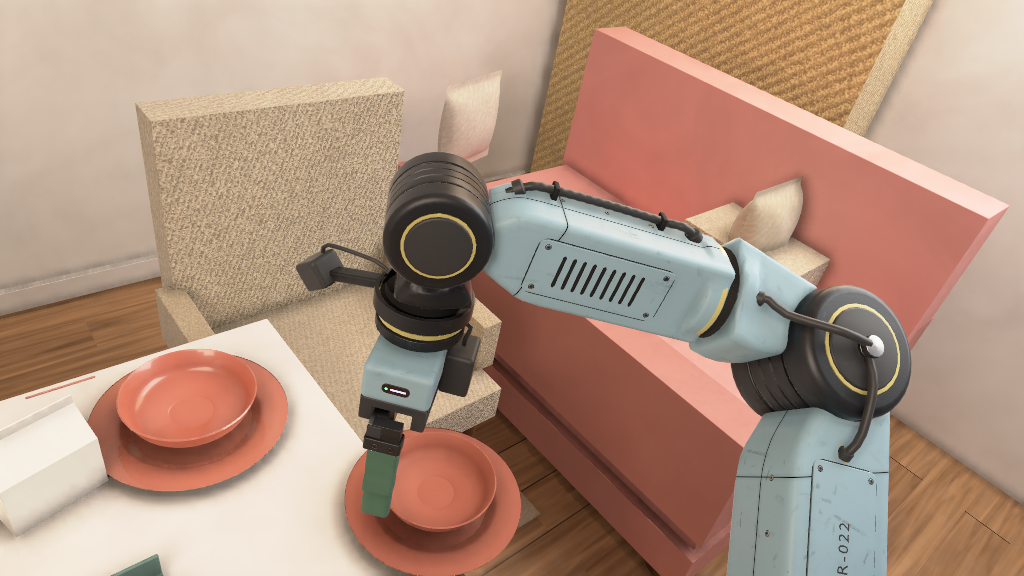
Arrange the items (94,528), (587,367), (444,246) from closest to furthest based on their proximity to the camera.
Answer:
(444,246) → (94,528) → (587,367)

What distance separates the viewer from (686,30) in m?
2.492

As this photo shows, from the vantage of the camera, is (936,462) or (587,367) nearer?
(587,367)

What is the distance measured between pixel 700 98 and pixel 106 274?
6.616 feet

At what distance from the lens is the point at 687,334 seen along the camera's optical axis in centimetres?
48.4

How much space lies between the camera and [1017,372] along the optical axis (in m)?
2.176

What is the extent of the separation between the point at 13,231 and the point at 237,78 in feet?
2.633

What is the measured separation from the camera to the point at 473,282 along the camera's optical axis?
2.022 metres

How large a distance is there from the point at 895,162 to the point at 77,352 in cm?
241.3

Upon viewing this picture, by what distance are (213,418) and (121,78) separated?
142.9 cm

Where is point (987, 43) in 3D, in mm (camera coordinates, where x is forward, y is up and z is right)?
(2002, 709, 1380)

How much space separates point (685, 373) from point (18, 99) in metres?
1.899

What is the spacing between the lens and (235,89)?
2.245m

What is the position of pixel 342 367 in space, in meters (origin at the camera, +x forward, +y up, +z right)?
(1.497, -0.173, -0.368)

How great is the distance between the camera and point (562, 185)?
2.555 metres

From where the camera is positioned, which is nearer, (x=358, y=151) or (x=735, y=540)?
(x=735, y=540)

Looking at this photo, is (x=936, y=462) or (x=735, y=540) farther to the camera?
(x=936, y=462)

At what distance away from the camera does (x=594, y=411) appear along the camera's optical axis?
69.54 inches

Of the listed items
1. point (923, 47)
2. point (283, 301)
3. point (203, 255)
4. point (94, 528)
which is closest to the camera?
point (94, 528)

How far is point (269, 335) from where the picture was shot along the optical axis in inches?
49.21

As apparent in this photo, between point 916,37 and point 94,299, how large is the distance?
2.750 metres

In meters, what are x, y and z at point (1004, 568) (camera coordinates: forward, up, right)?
(2.046, -0.832, 1.461)

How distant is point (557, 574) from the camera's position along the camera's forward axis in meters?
1.770
